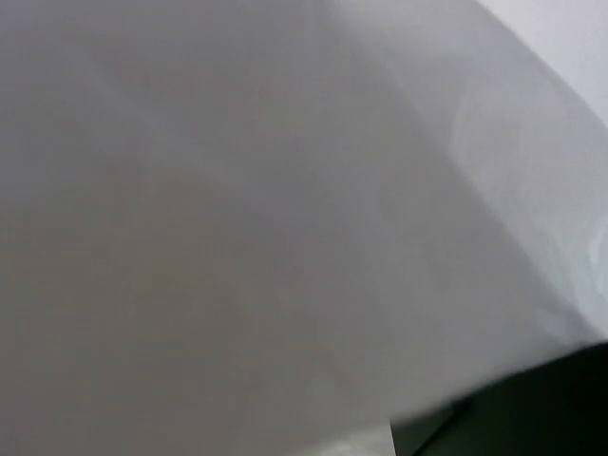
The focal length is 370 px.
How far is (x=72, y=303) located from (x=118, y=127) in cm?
11.3

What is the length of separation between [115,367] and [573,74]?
0.31 m

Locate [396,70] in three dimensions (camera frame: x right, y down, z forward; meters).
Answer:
(0.062, -0.106, 0.239)

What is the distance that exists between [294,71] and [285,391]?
8.10 inches

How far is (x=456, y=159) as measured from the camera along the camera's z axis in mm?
262

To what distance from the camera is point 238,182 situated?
0.791ft

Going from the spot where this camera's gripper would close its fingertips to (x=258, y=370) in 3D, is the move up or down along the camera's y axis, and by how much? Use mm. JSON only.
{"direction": "down", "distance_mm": 72}

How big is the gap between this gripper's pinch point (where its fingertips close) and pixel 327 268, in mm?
105

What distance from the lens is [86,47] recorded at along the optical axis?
21.4 centimetres

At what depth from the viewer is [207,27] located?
220mm

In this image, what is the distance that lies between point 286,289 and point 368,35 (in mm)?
169

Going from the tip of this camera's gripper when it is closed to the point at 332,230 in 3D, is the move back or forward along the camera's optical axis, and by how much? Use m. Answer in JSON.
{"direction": "forward", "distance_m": 0.104}

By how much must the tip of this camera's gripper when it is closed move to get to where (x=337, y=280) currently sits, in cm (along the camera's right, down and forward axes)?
(3.1, 1.5, 10.2)

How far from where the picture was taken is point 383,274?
0.26 metres

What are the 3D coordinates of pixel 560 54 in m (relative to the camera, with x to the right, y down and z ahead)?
(0.172, -0.119, 0.243)

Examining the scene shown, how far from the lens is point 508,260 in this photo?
0.886ft

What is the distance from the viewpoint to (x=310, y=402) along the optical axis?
0.805 feet

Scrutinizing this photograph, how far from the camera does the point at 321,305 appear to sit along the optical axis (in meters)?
0.25

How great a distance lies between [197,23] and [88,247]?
15.2cm

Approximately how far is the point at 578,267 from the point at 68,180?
0.36 metres

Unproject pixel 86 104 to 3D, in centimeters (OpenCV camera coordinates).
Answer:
(-12.7, -7.7, 21.9)

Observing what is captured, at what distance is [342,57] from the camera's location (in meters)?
0.23
